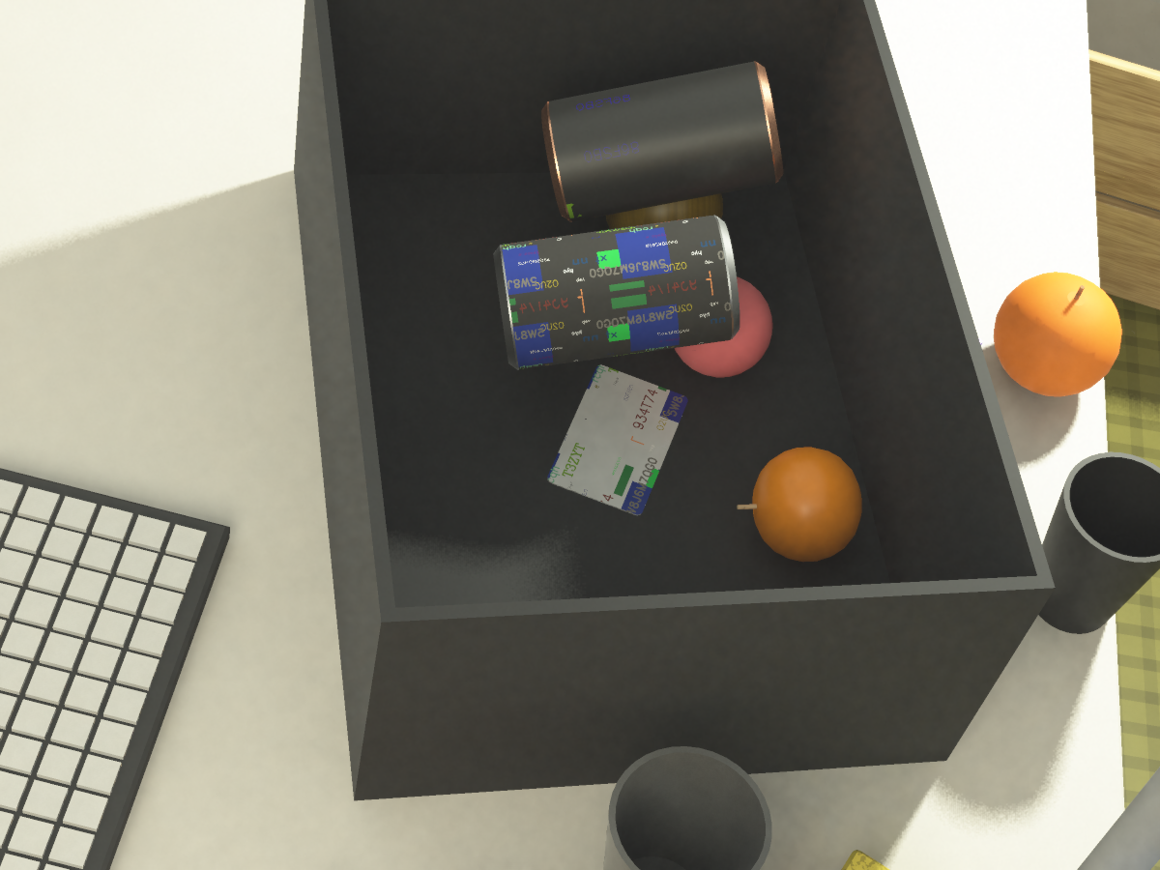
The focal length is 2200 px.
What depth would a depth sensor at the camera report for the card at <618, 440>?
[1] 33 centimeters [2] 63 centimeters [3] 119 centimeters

3

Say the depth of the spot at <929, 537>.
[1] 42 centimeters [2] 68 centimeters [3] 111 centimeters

3

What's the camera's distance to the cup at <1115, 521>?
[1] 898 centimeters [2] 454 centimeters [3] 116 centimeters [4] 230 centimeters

3

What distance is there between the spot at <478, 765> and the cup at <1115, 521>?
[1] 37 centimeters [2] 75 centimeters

1

